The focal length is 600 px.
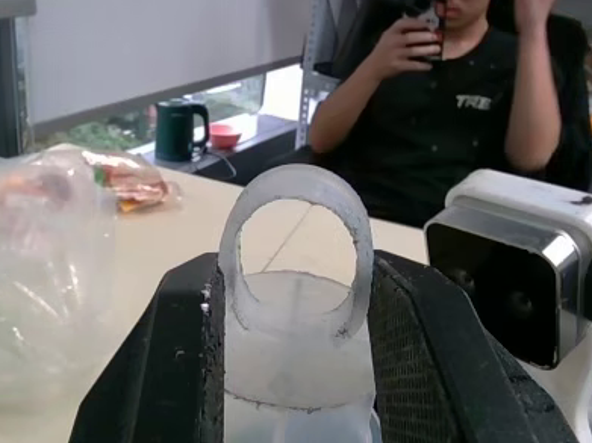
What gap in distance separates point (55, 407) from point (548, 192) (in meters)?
0.325

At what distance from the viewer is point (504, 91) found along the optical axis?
3.635 feet

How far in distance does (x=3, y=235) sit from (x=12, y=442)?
166mm

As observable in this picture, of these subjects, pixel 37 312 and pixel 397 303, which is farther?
pixel 37 312

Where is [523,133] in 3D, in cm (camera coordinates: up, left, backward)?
(15.3, -39.3, -109.1)

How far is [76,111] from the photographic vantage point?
1.085 meters

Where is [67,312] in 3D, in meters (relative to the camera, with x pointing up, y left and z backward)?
(-0.068, 0.172, -0.434)

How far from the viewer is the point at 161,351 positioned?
0.222 ft

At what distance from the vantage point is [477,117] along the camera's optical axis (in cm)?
111.6

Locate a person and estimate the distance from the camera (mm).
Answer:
[456,89], 1113 mm

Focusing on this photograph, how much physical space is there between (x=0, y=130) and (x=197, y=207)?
1.609 ft

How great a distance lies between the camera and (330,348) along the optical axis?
0.105 meters

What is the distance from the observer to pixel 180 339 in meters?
0.069

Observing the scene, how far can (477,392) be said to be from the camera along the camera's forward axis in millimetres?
65

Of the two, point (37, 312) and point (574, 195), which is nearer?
point (574, 195)

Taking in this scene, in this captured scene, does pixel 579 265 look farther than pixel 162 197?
No

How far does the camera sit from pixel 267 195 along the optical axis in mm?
108

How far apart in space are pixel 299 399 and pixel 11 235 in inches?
15.74
